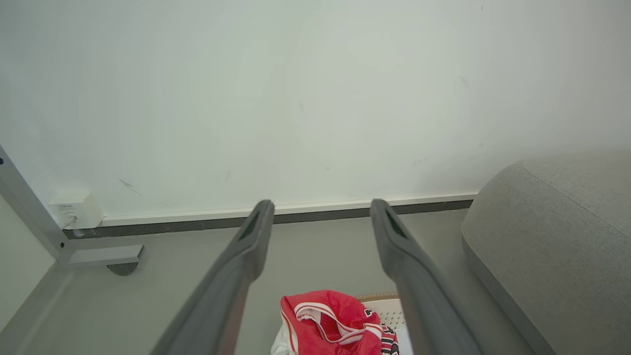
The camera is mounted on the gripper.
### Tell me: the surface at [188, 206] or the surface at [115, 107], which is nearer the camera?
The surface at [188, 206] and the surface at [115, 107] differ in depth, and the closer of them is the surface at [115, 107].

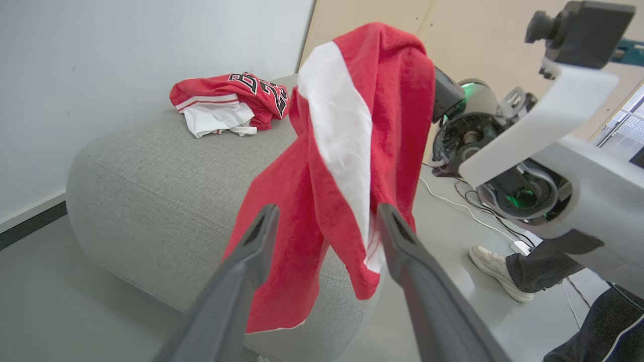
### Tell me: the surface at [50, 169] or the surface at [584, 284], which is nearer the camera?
The surface at [50, 169] and the surface at [584, 284] differ in depth, and the closer of them is the surface at [50, 169].

